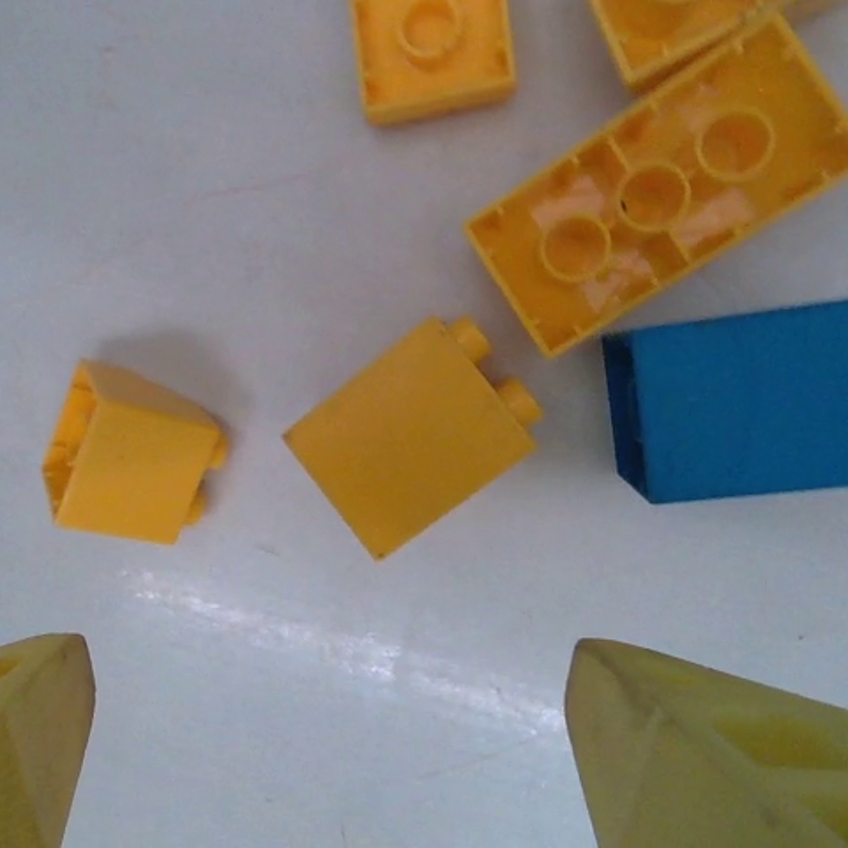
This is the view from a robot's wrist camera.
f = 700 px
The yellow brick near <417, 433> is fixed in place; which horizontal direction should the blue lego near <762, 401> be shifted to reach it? left
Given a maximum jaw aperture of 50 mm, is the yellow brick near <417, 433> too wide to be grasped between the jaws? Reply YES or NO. NO
